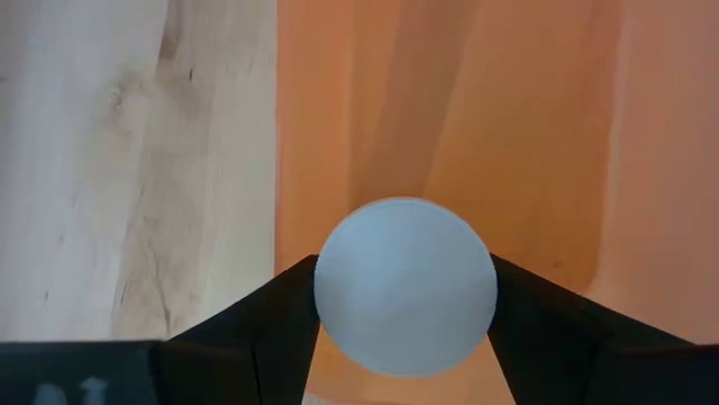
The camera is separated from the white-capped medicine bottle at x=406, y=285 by 8.7 centimetres.
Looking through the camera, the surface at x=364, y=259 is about 8.7 centimetres away.
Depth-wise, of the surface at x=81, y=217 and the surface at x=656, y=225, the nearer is the surface at x=656, y=225.
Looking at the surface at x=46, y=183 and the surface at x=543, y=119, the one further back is the surface at x=46, y=183.
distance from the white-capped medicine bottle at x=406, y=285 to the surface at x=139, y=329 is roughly 16.5 centimetres
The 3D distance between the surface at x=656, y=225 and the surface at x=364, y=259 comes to 14.0 centimetres.
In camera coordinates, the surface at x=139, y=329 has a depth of 18.5 centimetres.
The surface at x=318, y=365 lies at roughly 17.2 centimetres from the camera.
